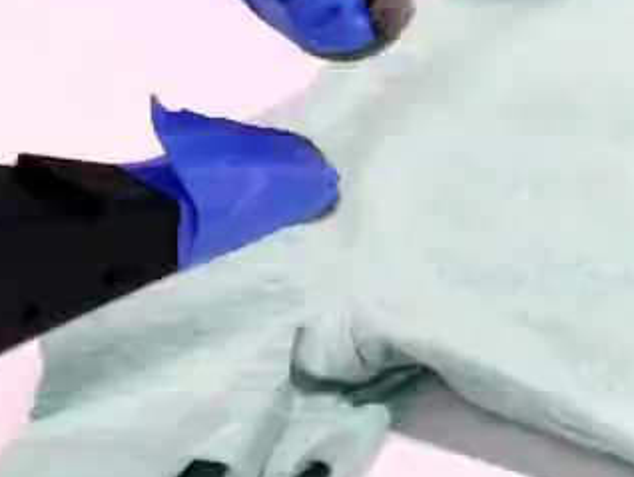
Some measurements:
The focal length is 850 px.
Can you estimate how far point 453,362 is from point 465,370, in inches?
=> about 0.1 inches
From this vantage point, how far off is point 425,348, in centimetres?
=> about 14.1 centimetres
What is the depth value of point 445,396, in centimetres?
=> about 14.3 centimetres
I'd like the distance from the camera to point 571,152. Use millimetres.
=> about 190 millimetres
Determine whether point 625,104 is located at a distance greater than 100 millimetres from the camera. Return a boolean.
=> true
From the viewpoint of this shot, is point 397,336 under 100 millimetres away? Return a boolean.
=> false
